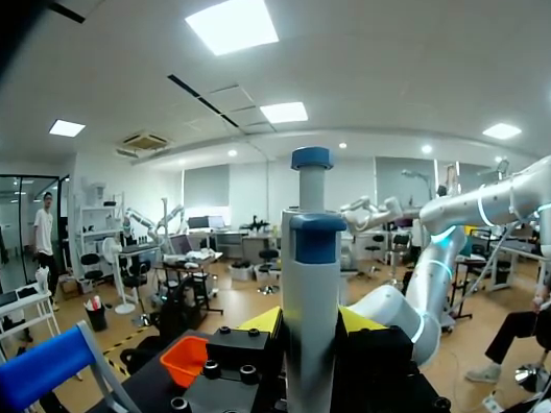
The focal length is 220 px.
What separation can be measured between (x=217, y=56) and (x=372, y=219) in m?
1.97

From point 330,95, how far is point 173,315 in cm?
274.1

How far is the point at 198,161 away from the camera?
5133 millimetres

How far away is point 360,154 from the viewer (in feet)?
15.63

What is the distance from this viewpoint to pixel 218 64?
177.7cm

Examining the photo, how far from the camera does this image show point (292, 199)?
5293 mm

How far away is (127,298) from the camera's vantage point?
255.5cm

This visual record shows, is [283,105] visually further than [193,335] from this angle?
Yes

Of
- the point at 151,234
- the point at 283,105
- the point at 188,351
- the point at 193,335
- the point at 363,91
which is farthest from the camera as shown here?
the point at 283,105

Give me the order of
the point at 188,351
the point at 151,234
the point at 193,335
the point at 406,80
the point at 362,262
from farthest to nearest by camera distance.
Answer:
the point at 362,262, the point at 151,234, the point at 406,80, the point at 193,335, the point at 188,351

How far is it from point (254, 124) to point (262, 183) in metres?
2.16

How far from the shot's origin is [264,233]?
179.27 inches

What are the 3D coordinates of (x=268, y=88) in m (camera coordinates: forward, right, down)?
(2.329, -0.122, -1.383)

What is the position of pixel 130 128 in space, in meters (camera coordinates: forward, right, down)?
(2.888, -2.384, -1.299)

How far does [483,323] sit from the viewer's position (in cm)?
130.4

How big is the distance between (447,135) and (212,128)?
4.18 metres

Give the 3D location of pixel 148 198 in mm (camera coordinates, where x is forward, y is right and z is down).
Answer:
(5175, -3364, -278)

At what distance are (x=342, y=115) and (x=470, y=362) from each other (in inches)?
135.22

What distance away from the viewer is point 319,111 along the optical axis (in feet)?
9.68

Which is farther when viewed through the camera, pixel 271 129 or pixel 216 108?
pixel 271 129

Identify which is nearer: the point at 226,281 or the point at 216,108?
the point at 216,108

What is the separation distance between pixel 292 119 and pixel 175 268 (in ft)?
8.49

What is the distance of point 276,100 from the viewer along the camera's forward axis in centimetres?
265.1
